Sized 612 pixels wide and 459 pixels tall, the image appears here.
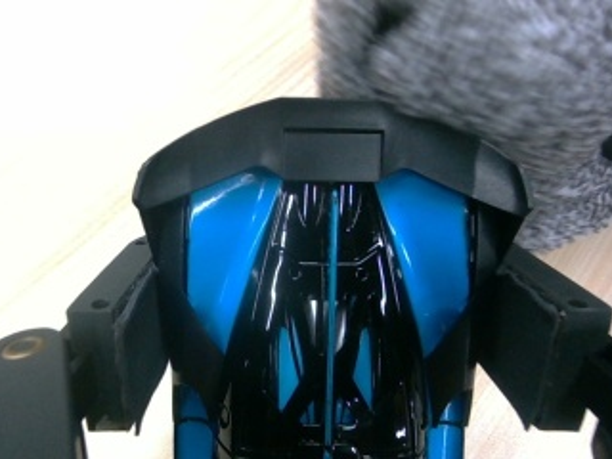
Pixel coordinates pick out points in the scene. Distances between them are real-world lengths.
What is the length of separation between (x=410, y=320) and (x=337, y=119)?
0.123ft

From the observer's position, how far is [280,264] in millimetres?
74

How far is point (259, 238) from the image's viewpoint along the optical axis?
0.073 metres

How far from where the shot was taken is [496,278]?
0.257 feet

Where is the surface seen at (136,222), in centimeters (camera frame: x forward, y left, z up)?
(18.4, 7.7, 0.3)

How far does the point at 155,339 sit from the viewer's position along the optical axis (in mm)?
76

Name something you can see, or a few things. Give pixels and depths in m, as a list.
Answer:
- car (329,287): 0.074 m
- cloth (492,87): 0.072 m

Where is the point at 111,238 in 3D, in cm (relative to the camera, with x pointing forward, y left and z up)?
(18.0, 8.7, -0.4)

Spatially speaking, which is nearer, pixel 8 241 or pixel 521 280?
pixel 521 280

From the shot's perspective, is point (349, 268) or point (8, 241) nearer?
point (349, 268)

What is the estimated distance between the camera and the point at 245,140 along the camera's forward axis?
6.8 cm

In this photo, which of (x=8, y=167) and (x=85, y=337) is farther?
(x=8, y=167)

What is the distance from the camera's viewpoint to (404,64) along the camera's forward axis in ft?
0.241

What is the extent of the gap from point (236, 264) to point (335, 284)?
0.018m

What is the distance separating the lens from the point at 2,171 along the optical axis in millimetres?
182

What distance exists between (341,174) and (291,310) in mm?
25

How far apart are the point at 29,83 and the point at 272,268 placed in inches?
7.86

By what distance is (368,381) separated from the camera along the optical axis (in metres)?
0.075
